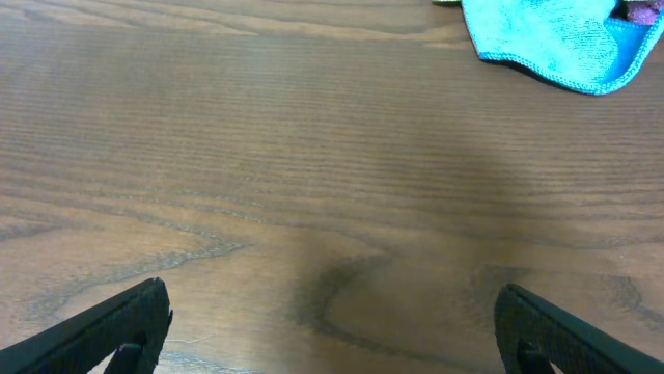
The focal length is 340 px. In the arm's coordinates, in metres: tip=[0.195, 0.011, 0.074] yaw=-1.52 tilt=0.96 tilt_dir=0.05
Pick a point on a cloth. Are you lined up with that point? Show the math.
Cloth: at (584, 48)
Going straight down, the gripper lands at: (330, 342)
Gap right in the picture ≈ 0.192 m
Gap up in the picture ≈ 0.201 m
Picture right, in the arm's axes = (cos(yaw), sin(yaw)) = (cos(-1.52), sin(-1.52)) = (0.051, -0.999)
Picture up, in the arm's axes = (-sin(yaw), cos(yaw)) = (0.999, 0.051)
Move = gap right × picture right + gap up × picture up = 0.192 × (0.051, -0.999) + 0.201 × (0.999, 0.051) = (0.211, -0.182) m
Target = tip + move = (0.195, 0.011) + (0.211, -0.182) = (0.406, -0.171) m
Distance to move = √(0.211² + (-0.182)²) = 0.279 m
Lined up (within 0.02 m)? 0.279 ≥ 0.02, so no
